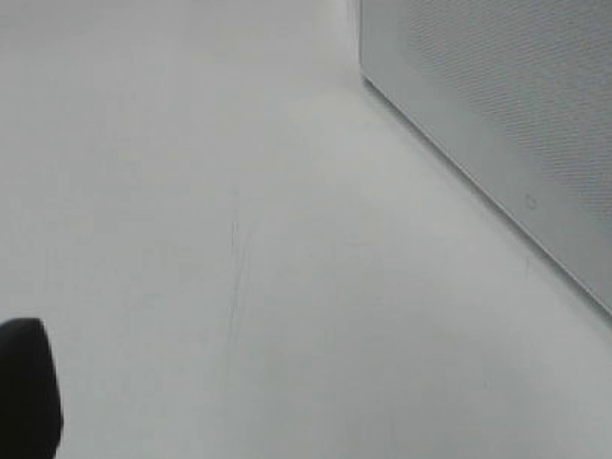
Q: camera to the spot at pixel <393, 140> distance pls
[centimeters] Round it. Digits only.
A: 49
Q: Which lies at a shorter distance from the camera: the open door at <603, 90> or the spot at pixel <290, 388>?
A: open door at <603, 90>
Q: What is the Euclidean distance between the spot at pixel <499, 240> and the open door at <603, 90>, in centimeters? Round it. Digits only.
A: 13
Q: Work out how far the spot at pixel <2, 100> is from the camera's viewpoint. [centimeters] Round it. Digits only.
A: 54
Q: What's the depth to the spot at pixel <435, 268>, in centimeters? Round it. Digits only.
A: 43
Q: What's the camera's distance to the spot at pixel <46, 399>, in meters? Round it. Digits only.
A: 0.12
